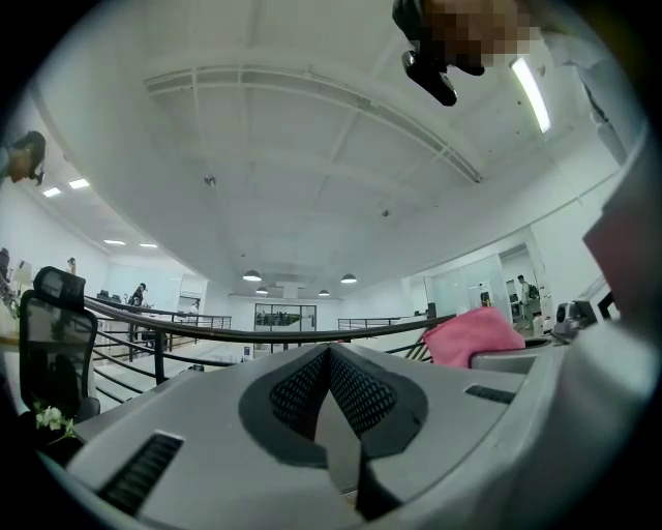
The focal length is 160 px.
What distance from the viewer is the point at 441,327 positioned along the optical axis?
0.17 metres

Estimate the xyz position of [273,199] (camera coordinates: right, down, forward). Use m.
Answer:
(-1.312, -1.492, 3.274)

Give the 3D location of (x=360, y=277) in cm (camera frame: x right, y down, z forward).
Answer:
(114.5, 51.5, 608.2)

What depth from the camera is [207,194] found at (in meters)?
2.79

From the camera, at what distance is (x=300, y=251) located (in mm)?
5551

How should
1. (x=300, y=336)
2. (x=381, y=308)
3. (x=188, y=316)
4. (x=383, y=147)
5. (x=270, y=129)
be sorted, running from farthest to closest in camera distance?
(x=381, y=308)
(x=188, y=316)
(x=383, y=147)
(x=270, y=129)
(x=300, y=336)

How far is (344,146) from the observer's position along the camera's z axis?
7.212 ft

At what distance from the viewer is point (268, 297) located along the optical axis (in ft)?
22.64

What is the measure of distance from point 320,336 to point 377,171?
296.1 cm

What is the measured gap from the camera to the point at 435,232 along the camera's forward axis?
11.135 feet

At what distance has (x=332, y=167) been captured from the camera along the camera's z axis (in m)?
2.59

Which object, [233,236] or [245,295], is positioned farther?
[245,295]

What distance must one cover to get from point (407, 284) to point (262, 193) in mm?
4898

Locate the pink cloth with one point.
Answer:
[472,332]

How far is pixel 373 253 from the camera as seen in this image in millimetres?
5428

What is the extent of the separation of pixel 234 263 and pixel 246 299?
72.75 inches

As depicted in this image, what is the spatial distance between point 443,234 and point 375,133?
8.852 ft

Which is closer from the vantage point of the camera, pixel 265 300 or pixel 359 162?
pixel 359 162
